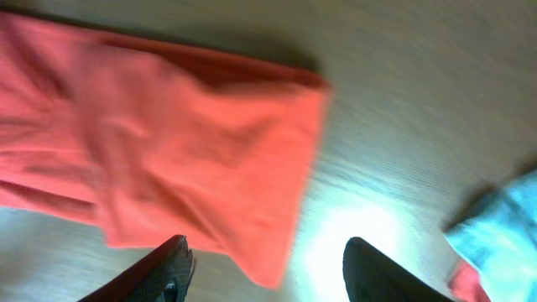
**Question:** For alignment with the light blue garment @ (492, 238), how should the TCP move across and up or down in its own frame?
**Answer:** You'd move 0.199 metres to the right and 0.098 metres down.

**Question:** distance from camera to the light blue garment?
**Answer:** Roughly 0.237 metres from the viewpoint.

